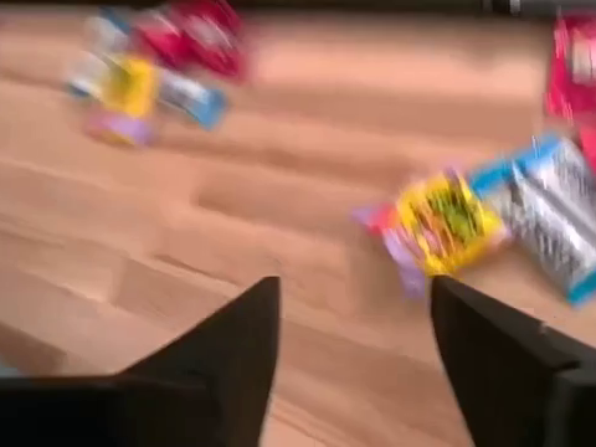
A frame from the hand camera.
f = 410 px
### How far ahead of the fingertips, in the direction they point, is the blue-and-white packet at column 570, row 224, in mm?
122

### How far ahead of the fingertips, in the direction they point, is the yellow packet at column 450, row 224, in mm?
137

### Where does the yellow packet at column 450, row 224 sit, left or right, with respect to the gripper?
right

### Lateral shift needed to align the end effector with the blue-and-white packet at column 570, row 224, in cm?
right by 13

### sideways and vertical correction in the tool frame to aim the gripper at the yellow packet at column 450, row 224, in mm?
right by 67 / down by 32

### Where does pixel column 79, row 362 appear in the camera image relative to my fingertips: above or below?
below

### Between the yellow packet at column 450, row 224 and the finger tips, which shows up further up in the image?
the yellow packet at column 450, row 224

